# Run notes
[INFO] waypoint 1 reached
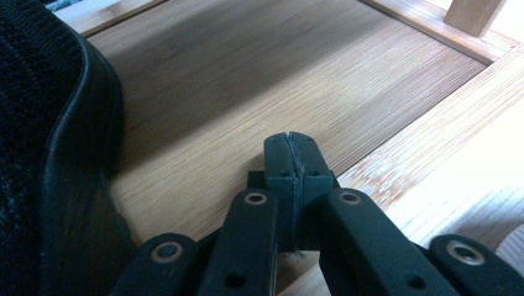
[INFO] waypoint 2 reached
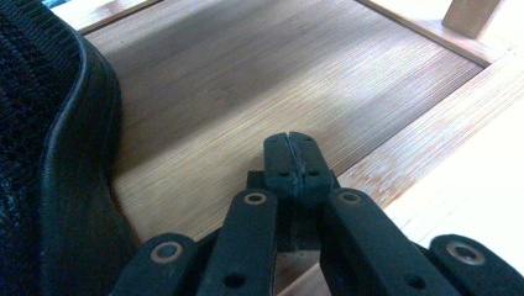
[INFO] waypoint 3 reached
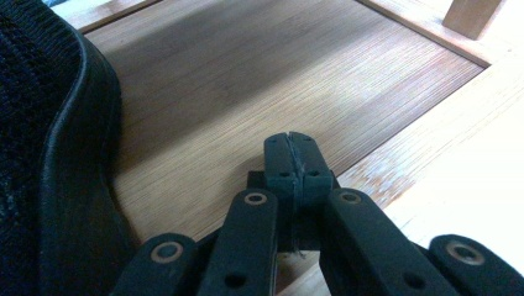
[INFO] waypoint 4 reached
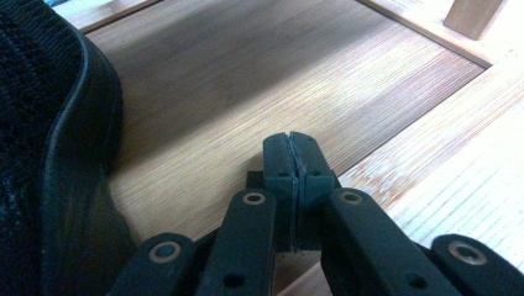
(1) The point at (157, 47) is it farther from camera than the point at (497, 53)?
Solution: Yes
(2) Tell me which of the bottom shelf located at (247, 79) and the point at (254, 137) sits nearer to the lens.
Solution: The point at (254, 137)
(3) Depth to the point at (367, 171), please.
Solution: 104 mm
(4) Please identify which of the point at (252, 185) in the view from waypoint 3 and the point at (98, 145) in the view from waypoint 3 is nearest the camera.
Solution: The point at (252, 185) in the view from waypoint 3
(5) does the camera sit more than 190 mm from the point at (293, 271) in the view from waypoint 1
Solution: No
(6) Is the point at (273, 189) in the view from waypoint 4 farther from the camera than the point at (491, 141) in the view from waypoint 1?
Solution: No
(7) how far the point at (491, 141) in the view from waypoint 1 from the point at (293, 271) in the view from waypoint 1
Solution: 103 mm
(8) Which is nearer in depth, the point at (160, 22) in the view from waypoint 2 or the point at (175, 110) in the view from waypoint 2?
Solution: The point at (175, 110) in the view from waypoint 2
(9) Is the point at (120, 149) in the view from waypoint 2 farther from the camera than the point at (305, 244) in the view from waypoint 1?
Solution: Yes
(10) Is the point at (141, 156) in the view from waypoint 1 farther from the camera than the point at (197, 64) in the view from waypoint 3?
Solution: No
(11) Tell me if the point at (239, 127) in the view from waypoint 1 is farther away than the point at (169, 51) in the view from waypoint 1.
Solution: No
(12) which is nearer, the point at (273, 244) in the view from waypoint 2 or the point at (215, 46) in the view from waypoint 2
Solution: The point at (273, 244) in the view from waypoint 2
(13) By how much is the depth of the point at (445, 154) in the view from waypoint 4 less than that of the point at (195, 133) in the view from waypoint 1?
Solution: 27 mm
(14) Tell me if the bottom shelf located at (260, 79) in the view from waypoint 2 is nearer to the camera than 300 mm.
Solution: Yes
